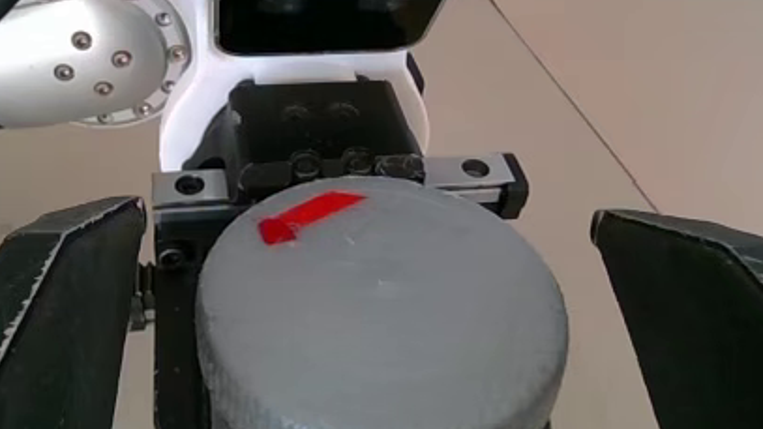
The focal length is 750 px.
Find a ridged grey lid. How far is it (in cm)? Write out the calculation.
Location: (377, 319)
Opposite edges: (199, 337), (567, 337)
Size in the image = 567 − 199 = 368 px
Real size ≈ 4.3 cm
Distance = focal length × real size / size in the image = 750 × 4.3 / 368 = 8.8 cm
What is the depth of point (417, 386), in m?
0.078
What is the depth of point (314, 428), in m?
0.074
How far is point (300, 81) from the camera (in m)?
0.152
